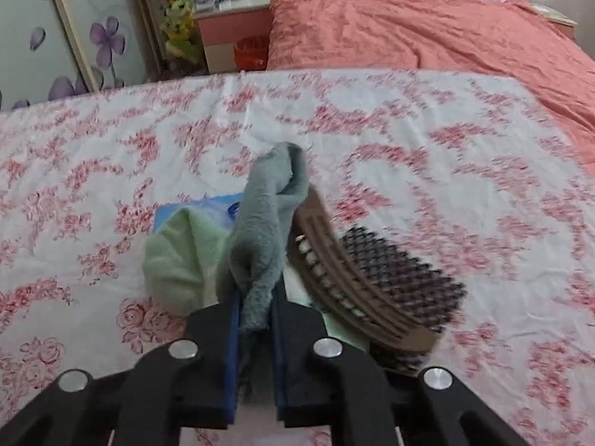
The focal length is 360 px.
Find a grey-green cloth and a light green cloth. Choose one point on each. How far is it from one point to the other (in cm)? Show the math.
Grey-green cloth: at (252, 262), depth ≈ 11.5 cm
Light green cloth: at (185, 249), depth ≈ 17.1 cm
Gap in the image plane ≈ 3.4 cm
Depth gap = 17.1 − 11.5 = 5.6 cm
Straight-line distance = √(gap in the image plane² + depth gap²) = √(3.4² + 5.6²) = 6.6 cm
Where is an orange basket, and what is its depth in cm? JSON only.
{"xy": [252, 50], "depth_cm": 172.5}
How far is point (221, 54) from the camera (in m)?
1.88
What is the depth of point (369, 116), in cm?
29.1
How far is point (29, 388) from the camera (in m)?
0.15
